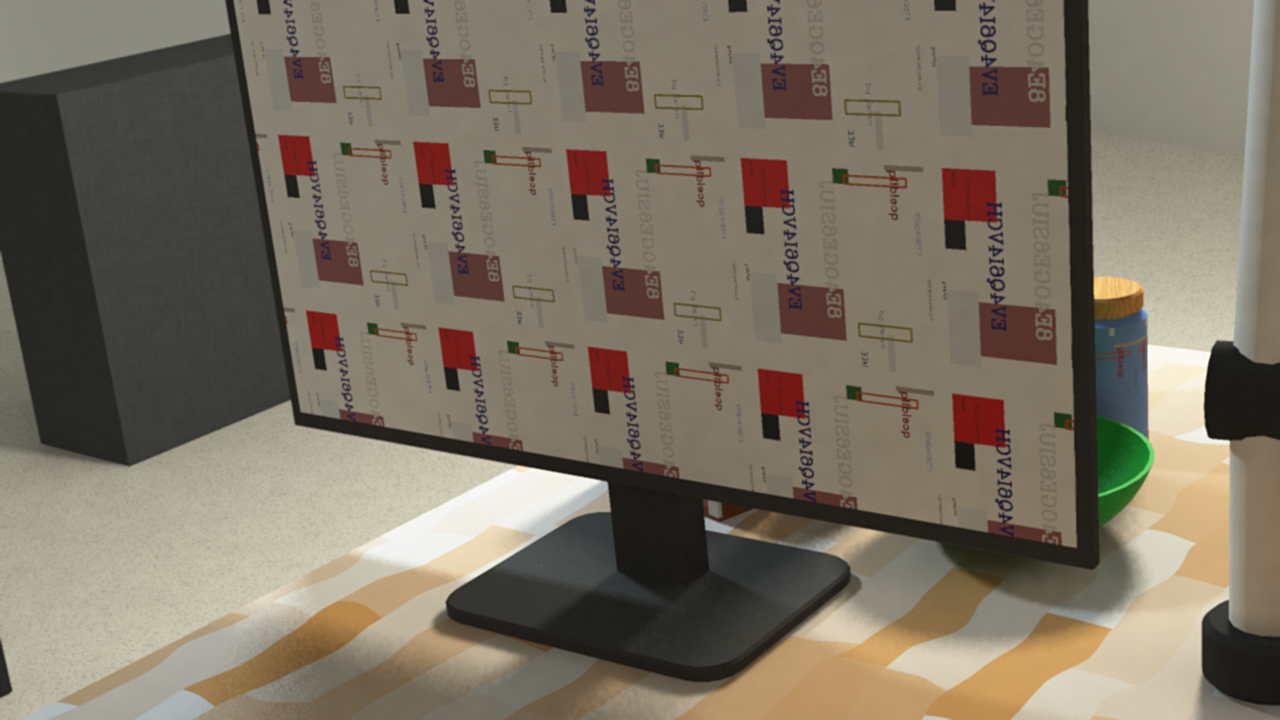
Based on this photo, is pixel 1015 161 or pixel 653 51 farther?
pixel 653 51

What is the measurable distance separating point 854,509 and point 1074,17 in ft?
1.02

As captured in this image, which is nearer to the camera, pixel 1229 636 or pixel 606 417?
pixel 1229 636

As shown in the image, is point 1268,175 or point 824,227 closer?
point 1268,175

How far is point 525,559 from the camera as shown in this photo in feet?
3.96

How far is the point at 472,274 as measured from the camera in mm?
1156

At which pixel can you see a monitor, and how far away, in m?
(693,282), 1.054 m

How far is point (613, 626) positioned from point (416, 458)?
263.1 centimetres

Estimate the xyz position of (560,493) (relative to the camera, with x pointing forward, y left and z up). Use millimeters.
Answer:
(1338, 58, -98)

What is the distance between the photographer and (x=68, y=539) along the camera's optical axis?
136.03 inches

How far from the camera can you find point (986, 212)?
0.93 meters

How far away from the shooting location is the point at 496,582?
3.857ft

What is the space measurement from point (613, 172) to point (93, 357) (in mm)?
2923

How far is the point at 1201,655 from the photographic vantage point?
1016mm

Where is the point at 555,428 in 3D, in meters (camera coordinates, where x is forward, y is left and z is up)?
(1.155, 0.053, -0.043)

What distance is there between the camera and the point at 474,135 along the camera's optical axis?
111.9cm

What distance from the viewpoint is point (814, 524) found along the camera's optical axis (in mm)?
1240

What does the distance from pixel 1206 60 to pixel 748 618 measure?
4.88 m
